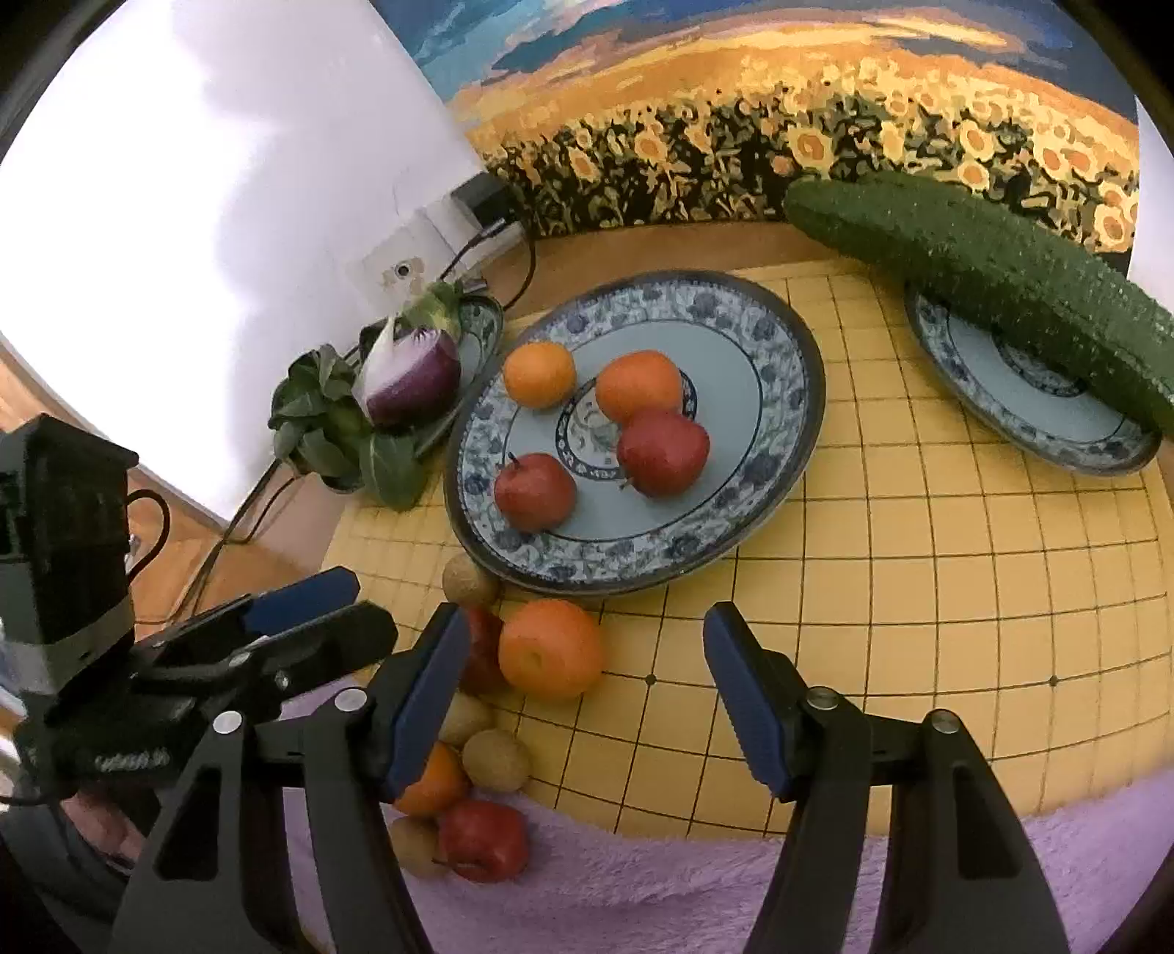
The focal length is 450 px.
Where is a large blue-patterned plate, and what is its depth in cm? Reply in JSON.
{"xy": [743, 352], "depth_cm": 18.4}
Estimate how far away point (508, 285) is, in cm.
34.6
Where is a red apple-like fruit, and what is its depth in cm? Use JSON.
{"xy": [483, 836], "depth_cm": 10.4}
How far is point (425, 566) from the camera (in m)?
0.215
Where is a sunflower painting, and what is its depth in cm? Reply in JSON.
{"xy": [609, 114], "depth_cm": 22.7}
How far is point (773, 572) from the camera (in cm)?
14.0
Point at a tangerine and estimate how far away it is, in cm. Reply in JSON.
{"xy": [637, 382], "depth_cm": 16.7}
